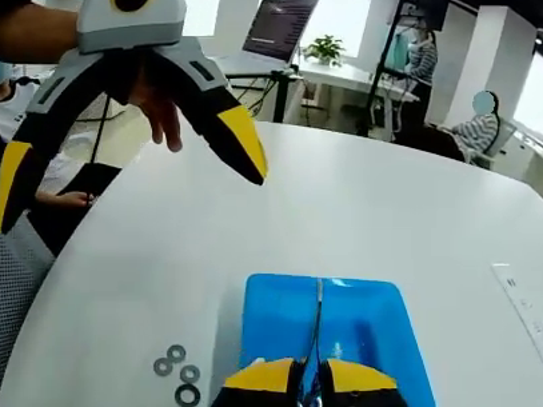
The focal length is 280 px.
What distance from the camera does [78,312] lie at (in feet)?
0.667

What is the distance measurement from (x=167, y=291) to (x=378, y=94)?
2.110 m

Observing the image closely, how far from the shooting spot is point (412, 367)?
151 millimetres

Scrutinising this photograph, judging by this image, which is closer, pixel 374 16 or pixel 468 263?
pixel 468 263

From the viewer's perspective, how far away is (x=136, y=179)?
0.398 meters

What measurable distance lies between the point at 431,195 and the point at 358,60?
398.1 cm

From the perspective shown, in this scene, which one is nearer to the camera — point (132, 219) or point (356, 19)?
point (132, 219)

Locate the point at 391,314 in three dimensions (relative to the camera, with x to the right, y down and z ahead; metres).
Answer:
(0.094, 0.087, 0.196)

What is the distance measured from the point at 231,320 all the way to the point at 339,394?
0.548ft

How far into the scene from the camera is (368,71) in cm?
369.6

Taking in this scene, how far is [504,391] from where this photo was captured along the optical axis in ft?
0.511

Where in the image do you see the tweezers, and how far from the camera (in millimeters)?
[318,315], 220 millimeters

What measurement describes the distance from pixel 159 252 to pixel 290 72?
23.98 inches

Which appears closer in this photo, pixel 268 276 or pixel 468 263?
pixel 268 276

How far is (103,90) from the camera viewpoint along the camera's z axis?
16.9cm

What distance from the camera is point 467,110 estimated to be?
3.191 m

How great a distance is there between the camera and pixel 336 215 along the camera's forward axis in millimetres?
375

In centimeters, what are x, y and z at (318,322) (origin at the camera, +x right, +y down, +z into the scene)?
(3.8, 10.0, 22.1)
